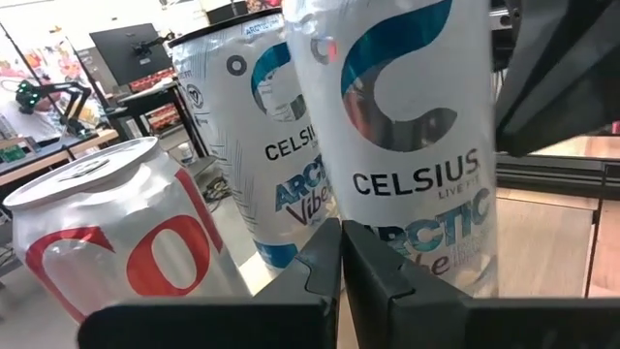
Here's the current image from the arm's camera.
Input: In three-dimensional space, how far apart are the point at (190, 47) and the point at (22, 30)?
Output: 4.35 metres
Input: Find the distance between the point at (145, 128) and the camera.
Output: 2.87 metres
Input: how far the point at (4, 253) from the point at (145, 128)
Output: 1.36 metres
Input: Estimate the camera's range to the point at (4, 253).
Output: 2.24 metres
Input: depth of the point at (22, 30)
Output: 3.10 metres
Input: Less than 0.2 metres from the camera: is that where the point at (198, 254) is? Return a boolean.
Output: true
